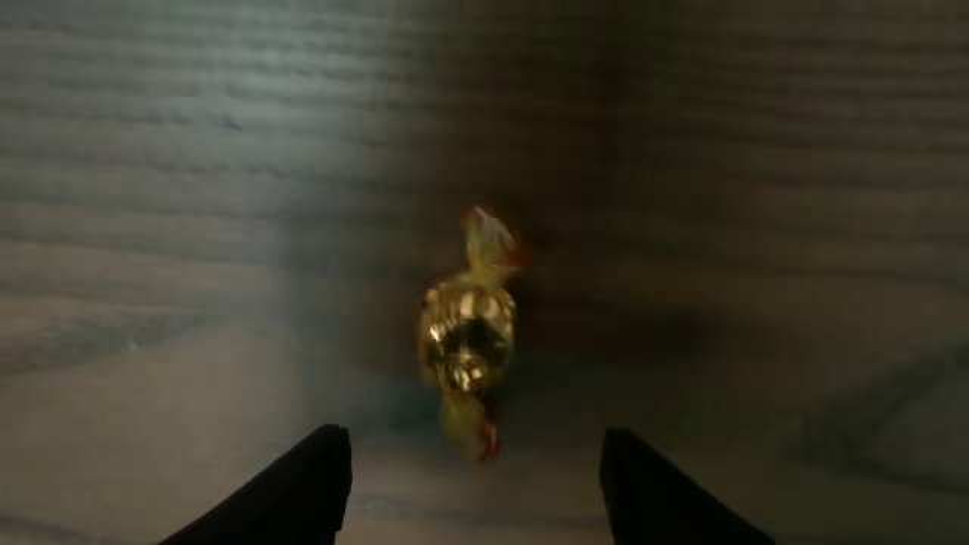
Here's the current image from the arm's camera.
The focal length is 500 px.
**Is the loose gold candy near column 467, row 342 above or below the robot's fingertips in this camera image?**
above

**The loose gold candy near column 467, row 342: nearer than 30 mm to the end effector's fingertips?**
yes

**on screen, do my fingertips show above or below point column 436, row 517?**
above

